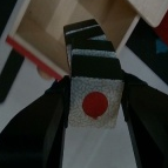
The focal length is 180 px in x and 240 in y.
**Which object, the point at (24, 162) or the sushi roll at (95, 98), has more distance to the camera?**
The sushi roll at (95, 98), I'd say.

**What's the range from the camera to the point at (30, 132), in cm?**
Maybe 7.7 cm.

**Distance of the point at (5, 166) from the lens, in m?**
Around 0.072 m.

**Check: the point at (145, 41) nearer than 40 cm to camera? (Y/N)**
Y

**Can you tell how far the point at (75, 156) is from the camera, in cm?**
The camera is 38.7 cm from the point at (75, 156).

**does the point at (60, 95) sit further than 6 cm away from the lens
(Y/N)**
Y

